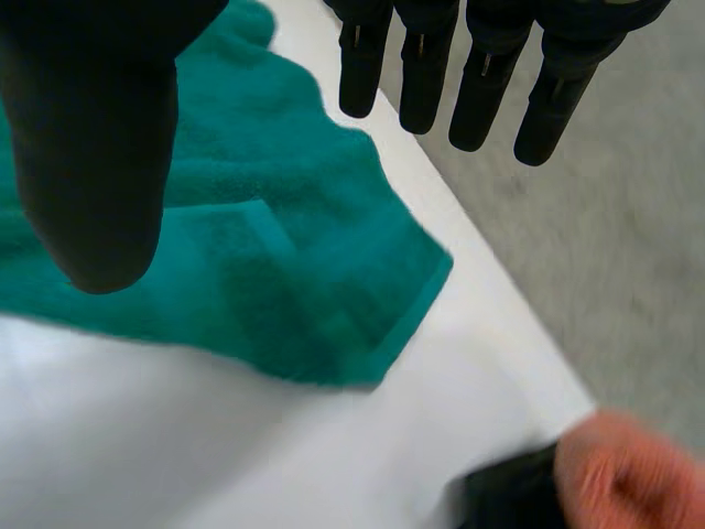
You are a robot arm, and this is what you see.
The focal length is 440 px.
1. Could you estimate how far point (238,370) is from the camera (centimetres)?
Approximately 23.2 centimeters.
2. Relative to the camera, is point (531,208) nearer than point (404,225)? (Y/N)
N
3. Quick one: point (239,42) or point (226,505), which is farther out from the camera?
Point (239,42), by depth.
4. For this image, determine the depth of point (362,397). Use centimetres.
Somewhere near 28.0 centimeters.
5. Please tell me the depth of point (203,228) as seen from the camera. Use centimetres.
Depth: 26.9 centimeters.
